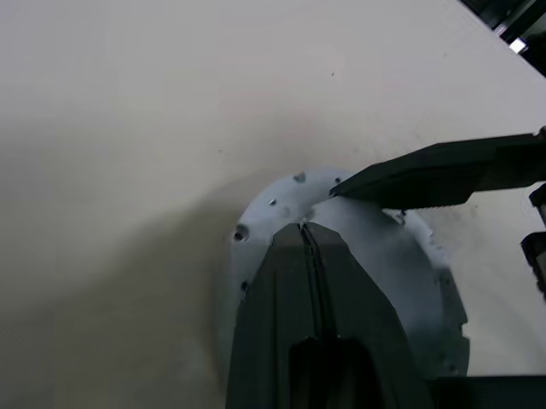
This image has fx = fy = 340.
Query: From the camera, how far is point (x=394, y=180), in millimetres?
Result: 119 millimetres
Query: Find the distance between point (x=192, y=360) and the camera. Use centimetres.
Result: 11 centimetres
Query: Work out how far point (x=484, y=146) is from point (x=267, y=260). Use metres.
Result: 0.09 metres
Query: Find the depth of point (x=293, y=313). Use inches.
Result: 2 inches
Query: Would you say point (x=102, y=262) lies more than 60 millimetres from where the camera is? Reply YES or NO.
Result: YES
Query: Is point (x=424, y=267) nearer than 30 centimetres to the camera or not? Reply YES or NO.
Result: YES
